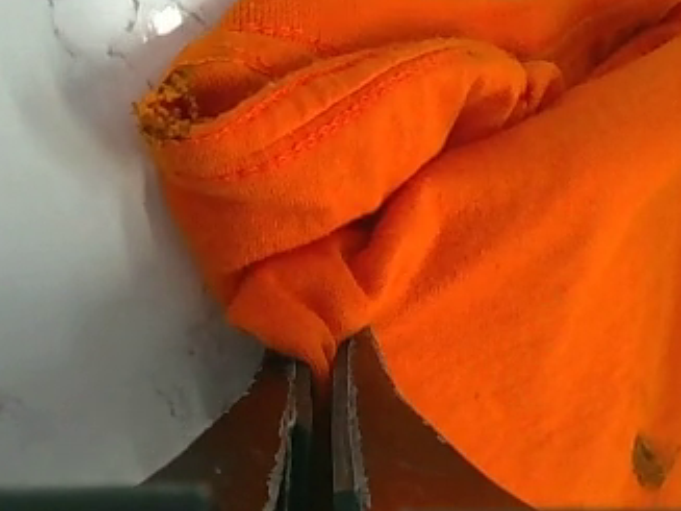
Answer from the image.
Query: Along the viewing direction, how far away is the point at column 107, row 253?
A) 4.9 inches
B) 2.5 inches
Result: A)
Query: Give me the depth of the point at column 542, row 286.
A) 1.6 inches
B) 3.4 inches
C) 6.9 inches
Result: C)
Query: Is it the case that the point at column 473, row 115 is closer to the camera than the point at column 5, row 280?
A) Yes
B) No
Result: B)
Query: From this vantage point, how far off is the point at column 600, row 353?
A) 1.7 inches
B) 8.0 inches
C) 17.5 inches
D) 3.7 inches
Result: B)
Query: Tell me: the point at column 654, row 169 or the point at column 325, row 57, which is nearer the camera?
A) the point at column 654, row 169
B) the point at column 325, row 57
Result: B)
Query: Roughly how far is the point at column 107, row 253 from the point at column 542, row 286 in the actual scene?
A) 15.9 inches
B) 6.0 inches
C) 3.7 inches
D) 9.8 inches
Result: C)
